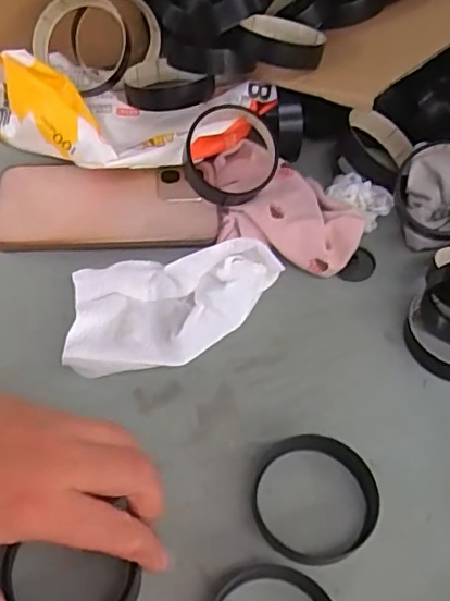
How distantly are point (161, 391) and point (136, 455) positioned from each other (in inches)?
3.30

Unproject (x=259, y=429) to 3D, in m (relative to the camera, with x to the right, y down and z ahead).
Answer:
(0.021, 0.080, 0.384)

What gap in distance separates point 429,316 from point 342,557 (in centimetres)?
16.9

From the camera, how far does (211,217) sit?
455 mm

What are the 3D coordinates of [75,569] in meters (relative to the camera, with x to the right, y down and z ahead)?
(-0.080, 0.144, 0.329)

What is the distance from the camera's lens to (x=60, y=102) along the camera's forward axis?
439 millimetres

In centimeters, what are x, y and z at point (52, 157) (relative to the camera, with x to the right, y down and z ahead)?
(-13.6, -11.3, 48.8)

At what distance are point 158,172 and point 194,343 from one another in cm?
15.6

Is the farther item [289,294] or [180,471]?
[289,294]

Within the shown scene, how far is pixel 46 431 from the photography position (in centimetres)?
29.5

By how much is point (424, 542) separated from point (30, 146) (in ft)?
1.235

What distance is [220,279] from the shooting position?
1.348ft

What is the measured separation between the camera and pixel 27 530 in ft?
0.902

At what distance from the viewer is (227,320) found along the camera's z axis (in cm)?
39.1

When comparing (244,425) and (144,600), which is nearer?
(144,600)

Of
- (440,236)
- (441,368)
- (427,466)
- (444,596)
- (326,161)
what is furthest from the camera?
(326,161)

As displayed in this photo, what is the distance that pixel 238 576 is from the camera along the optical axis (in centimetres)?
33.2

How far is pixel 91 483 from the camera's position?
295mm

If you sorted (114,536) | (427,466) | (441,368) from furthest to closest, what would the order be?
1. (441,368)
2. (427,466)
3. (114,536)

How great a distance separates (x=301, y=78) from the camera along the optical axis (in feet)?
1.483

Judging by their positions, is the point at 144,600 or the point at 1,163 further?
the point at 1,163

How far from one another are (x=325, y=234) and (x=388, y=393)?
0.117 metres

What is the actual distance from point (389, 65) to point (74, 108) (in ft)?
0.736
